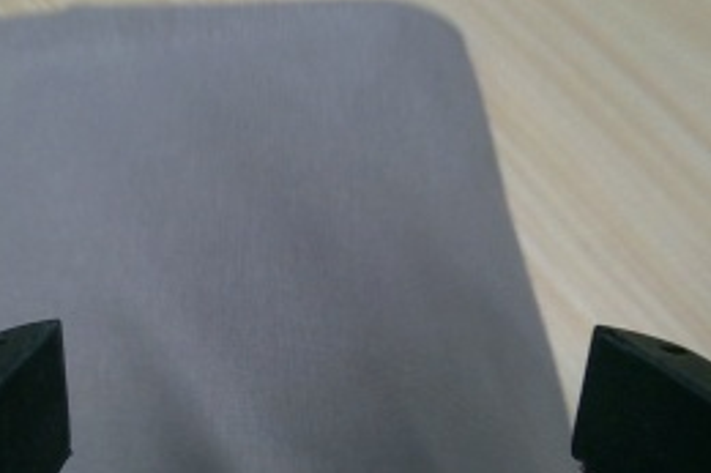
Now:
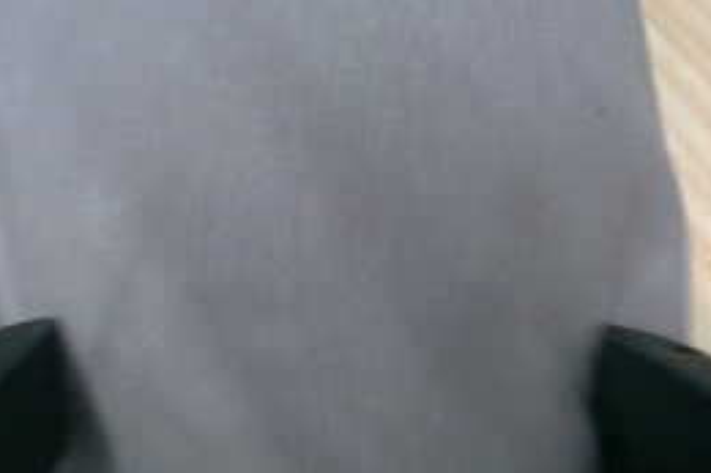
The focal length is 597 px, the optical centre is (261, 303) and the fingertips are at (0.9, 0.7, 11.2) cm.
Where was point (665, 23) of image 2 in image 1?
[510, 131]
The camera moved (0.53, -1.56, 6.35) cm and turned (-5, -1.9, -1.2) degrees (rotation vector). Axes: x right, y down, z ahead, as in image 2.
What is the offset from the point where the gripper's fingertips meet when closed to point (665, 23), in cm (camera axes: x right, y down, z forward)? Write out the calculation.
Same point in image 1: (510, 131)
Lens distortion: small
Without the rotation = (510, 131) rotated by (5, 1.9, 1.2) degrees = (546, 76)
Parallax in x = 546 - 665 = -119 px
Pixels from centre = 546 - 261 = 285 px
Depth = (focal length × move right - pixels from centre × move ahead) / parallax = (597 × 0.53 - 285 × 6.35) / (-119) = (316.41 - 1809.75) / (-119) = -1493.34 / (-119) = 12.5 cm
Right of the camera = (x - centre x) × depth / focal length = (665 - 261) × 12.5 / 597 = 8.5 cm
Down from the camera = (y - centre y) × depth / focal length = (23 - 303) × 12.5 / 597 = -5.9 cm
Offset = (right, down, depth) - fingertips = (8.5, -5.9, 12.5) - (0.9, 0.7, 11.2) = (7.6, -6.6, 1.3) cm
Between the fingers? no
